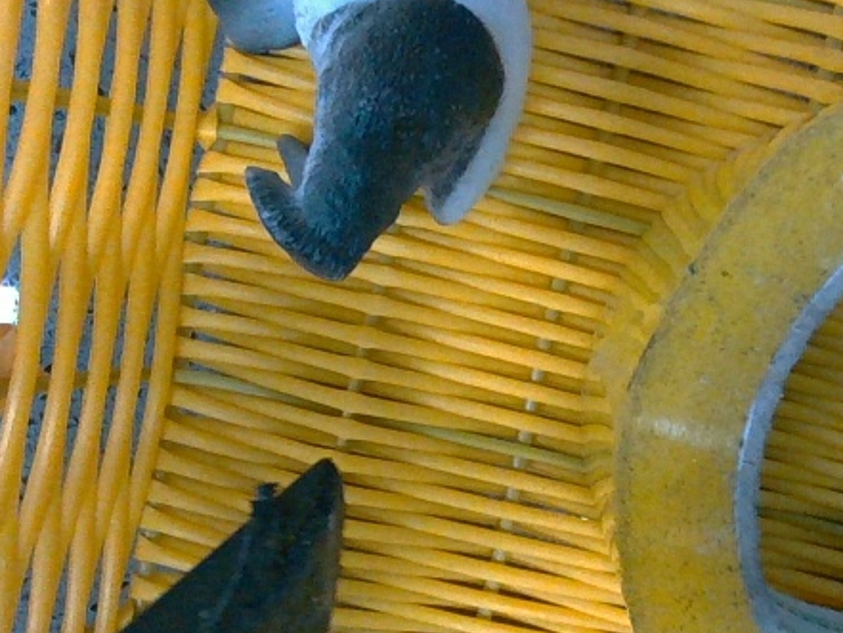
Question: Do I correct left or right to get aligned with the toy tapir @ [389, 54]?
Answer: left

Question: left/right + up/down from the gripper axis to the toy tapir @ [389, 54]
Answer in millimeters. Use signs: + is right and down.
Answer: (-26, -52)

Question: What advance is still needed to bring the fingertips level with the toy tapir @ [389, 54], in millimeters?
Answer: 20

